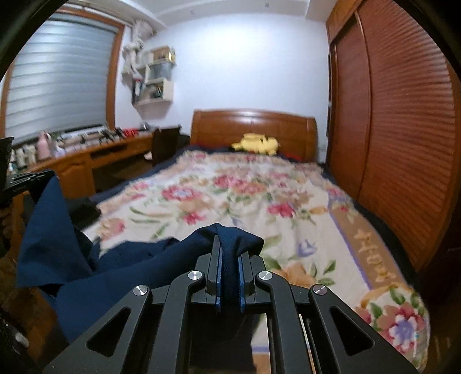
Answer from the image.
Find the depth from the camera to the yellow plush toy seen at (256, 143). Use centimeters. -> 166.4 cm from the camera.
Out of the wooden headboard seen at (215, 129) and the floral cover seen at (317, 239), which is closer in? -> I'd say the floral cover.
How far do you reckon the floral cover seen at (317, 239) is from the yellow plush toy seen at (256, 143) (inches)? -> Just about 51.3 in.
